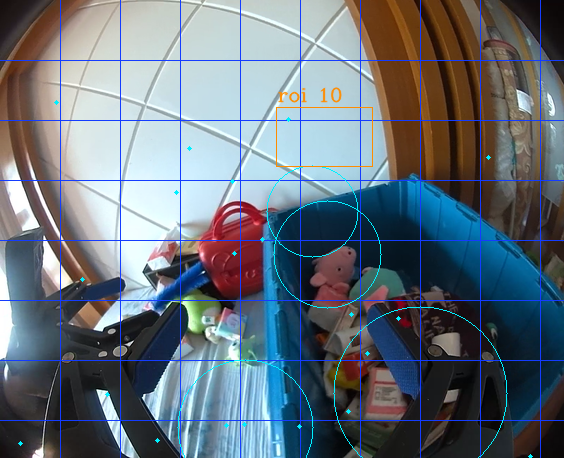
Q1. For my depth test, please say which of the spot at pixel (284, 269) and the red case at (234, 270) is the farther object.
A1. red case at (234, 270)

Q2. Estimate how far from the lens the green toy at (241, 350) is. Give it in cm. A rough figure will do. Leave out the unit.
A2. 50

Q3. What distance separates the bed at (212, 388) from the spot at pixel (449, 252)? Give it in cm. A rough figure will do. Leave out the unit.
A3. 66

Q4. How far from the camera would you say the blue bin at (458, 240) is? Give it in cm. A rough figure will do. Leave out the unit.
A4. 33

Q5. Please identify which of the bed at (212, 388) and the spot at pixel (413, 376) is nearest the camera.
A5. spot at pixel (413, 376)

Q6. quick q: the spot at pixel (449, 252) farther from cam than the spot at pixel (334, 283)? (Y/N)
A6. N.

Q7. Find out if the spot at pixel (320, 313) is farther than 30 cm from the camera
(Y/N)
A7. Y.

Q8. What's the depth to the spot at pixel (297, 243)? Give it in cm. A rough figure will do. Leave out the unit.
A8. 55

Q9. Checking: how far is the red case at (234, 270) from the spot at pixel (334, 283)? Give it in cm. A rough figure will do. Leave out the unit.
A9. 31

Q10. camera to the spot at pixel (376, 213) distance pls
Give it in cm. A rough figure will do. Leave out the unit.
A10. 52

